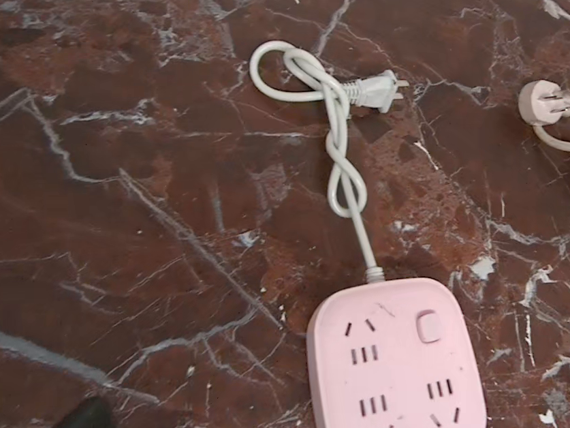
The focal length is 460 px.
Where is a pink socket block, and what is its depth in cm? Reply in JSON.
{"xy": [389, 350], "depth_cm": 26.8}
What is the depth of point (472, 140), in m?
0.39
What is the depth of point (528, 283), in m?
0.35
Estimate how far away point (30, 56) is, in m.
0.31
